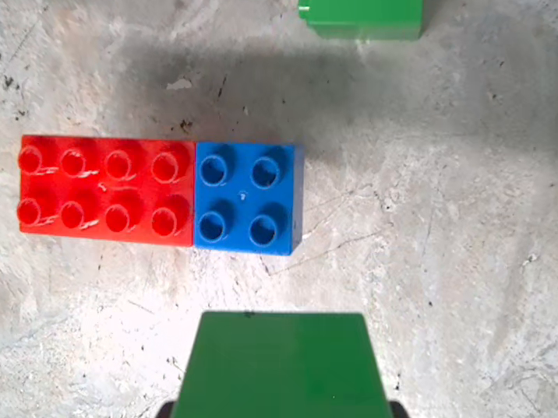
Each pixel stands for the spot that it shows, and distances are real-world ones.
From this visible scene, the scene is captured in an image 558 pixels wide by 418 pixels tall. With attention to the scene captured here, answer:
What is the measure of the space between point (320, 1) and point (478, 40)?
0.067 meters

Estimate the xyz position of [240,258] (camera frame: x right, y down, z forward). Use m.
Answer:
(-0.016, 0.018, 0.228)

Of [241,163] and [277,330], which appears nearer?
[277,330]

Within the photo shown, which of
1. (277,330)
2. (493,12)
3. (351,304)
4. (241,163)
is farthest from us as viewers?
(351,304)

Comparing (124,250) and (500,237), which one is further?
(124,250)

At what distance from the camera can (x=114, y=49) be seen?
228 millimetres

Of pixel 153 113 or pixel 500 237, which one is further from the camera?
pixel 153 113

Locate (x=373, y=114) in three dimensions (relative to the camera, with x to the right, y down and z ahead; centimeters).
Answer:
(3.8, -3.6, 21.0)

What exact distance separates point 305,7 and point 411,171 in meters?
0.074

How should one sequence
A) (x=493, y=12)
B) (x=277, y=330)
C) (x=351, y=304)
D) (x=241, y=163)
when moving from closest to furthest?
(x=277, y=330) < (x=241, y=163) < (x=493, y=12) < (x=351, y=304)

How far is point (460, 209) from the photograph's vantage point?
20.8cm

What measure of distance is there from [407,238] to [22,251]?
0.574 feet

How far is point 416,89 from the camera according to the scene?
0.674 feet

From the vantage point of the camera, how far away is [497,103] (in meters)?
0.200

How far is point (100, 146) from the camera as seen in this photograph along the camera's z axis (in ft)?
0.561

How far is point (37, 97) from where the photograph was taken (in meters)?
0.238

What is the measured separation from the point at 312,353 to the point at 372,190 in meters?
0.135

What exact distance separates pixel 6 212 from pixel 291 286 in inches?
5.46

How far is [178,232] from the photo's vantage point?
0.169 m

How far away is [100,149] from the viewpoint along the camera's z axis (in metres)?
0.171

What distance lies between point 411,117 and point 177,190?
9.8cm

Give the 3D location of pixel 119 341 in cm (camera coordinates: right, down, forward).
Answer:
(-7.1, 5.4, 24.3)

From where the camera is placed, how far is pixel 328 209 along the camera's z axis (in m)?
0.218
